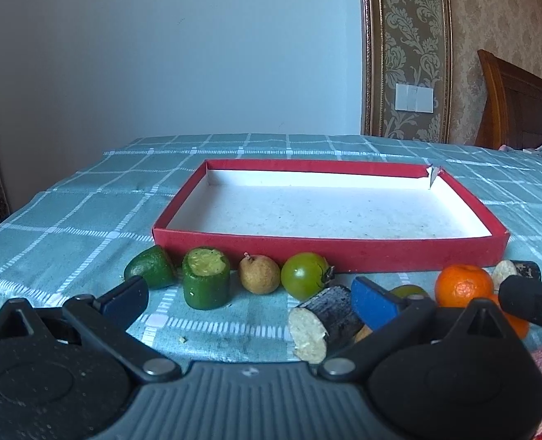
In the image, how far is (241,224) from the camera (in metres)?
0.302

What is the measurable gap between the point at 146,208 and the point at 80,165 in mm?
682

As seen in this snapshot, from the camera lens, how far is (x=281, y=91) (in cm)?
86.7

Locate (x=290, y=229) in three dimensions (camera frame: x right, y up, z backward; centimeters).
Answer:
(1.9, -0.9, -29.4)

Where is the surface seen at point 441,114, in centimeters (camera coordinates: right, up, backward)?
(63.2, 37.4, -95.5)

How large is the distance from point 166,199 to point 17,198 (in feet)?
2.802

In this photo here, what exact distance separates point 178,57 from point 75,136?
0.401 m

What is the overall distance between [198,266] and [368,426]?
0.167m

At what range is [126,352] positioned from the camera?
0.063 m

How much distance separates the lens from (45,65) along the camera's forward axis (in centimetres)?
65.6

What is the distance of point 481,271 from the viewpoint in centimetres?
17.6

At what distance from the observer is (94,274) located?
0.726 ft

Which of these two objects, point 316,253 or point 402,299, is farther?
point 316,253

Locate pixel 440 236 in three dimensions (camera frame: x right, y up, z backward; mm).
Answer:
(175, -19, -282)

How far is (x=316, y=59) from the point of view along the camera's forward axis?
83.9 centimetres

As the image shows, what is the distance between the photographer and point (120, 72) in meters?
0.742

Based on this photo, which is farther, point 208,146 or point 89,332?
point 208,146

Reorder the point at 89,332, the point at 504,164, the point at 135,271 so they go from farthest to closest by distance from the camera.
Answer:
the point at 504,164 → the point at 135,271 → the point at 89,332

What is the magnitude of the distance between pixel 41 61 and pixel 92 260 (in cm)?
84.8

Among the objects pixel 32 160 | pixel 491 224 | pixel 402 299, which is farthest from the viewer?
pixel 32 160

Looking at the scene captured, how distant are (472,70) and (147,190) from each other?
1.313 meters

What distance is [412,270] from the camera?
0.231 m

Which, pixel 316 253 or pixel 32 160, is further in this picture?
pixel 32 160
